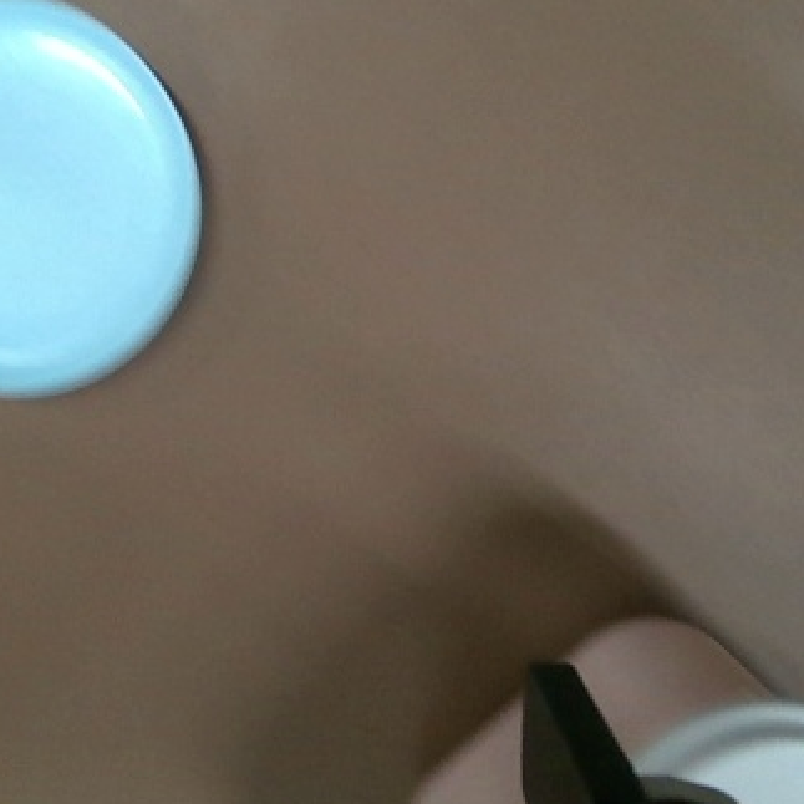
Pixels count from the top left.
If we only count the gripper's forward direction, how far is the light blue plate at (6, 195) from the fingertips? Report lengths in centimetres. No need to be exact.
31 cm

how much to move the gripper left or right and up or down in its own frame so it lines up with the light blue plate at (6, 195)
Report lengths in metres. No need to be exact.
0.13 m left, then 0.11 m up

